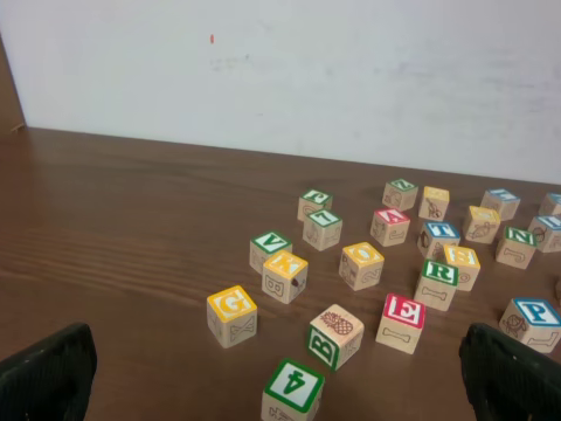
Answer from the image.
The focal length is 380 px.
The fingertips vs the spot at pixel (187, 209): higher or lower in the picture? Lower.
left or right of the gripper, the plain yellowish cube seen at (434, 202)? Right.
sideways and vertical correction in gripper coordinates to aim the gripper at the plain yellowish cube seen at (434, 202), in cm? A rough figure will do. 19 centimetres to the right, 12 centimetres down.
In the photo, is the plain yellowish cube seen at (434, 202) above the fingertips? Yes.
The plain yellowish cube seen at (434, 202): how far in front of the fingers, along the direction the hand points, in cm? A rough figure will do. About 35 centimetres.
